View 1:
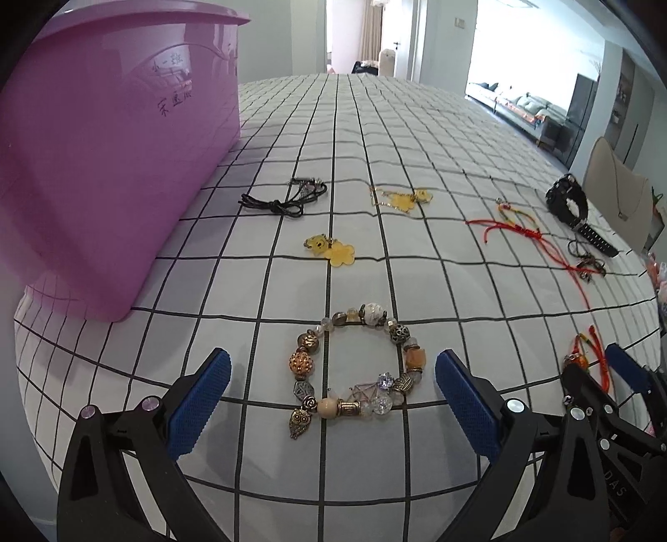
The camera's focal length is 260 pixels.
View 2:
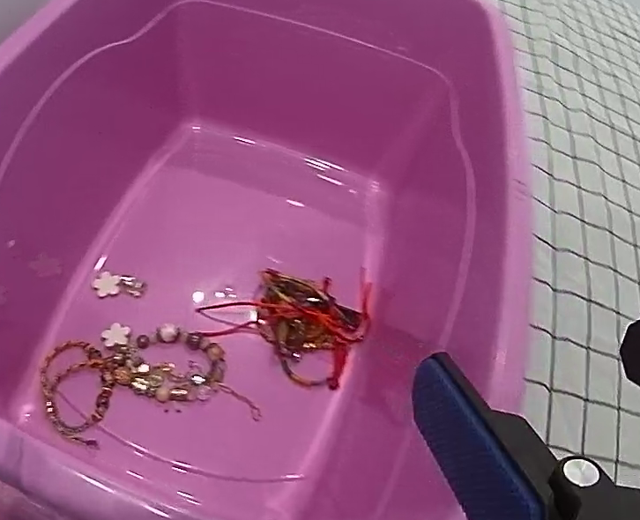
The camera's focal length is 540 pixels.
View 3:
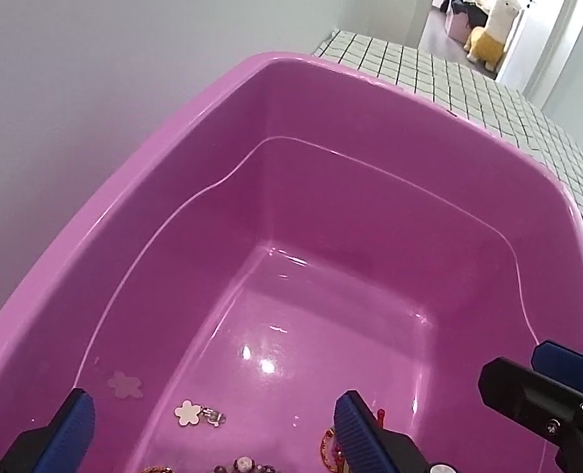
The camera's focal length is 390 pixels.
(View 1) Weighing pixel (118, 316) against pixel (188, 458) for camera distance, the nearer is pixel (188, 458).
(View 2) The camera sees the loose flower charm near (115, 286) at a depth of 13.9 inches.
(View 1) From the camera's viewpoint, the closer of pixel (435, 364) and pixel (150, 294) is pixel (435, 364).
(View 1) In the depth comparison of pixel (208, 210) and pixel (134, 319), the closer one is pixel (134, 319).
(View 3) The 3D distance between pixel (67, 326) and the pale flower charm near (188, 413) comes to 6.4 inches.
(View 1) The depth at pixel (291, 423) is 4.1 inches.
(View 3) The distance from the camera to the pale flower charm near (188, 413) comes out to 10.1 inches.
